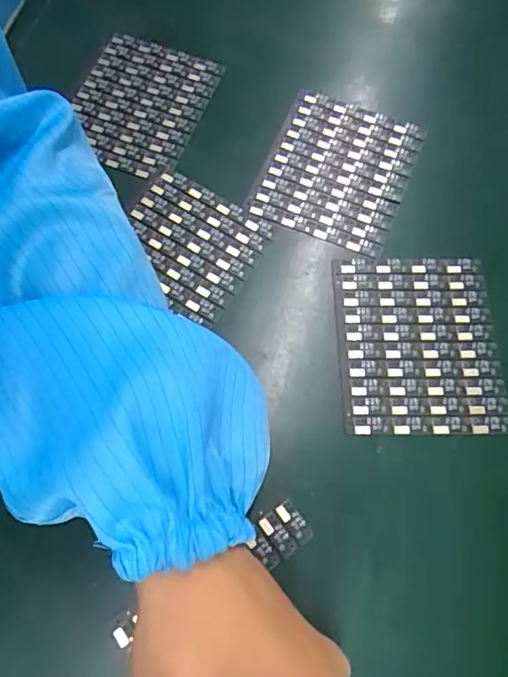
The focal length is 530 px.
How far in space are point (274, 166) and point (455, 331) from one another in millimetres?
145

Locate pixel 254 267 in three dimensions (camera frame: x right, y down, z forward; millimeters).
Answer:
(0, -40, 304)

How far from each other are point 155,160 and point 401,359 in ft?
0.625

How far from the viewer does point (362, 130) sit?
0.346m

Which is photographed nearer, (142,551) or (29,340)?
(142,551)

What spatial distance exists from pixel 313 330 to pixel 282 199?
8.6cm

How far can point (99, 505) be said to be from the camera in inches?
6.66

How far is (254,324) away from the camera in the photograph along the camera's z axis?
0.293 m

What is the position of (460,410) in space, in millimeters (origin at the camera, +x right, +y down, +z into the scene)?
(107, 37, 280)

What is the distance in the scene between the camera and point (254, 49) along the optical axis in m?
0.458

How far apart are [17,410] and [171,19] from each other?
44.1 centimetres

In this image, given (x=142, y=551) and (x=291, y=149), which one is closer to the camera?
(x=142, y=551)

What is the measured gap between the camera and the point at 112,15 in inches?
20.18

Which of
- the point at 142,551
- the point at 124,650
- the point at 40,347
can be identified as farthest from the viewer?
the point at 124,650

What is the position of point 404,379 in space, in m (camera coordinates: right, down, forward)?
(0.079, 0.022, 0.284)

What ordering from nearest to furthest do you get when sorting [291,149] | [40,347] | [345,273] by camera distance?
[40,347], [345,273], [291,149]

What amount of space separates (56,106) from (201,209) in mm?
99

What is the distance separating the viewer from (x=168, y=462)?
0.605ft

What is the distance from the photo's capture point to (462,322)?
0.298 meters

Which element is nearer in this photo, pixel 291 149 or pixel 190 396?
pixel 190 396

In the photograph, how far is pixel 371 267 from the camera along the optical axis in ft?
1.011

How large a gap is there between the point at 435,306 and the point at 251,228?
0.371ft

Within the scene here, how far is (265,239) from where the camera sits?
1.022 feet
